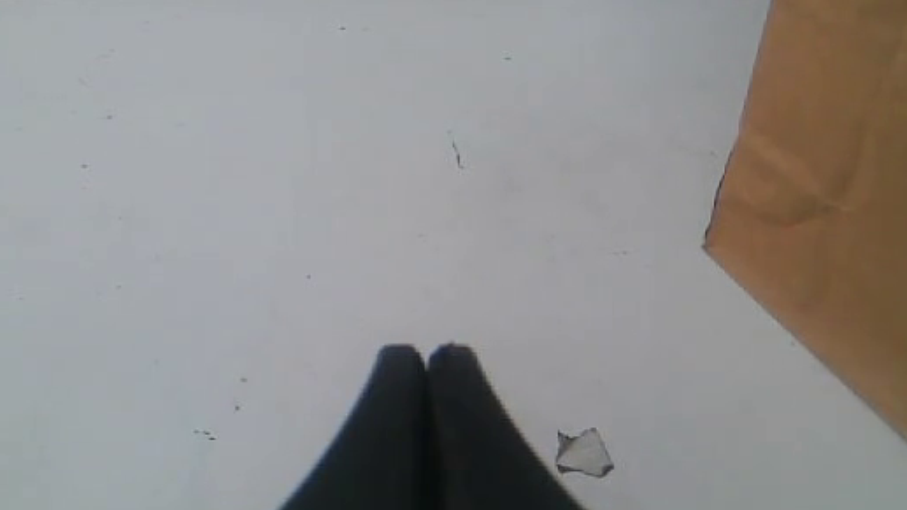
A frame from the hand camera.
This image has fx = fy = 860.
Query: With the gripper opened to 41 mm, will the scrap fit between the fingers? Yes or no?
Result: yes
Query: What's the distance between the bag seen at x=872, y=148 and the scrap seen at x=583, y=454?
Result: 153 mm
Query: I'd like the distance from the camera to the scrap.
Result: 319 mm
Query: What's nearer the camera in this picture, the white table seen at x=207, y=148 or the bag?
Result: the bag
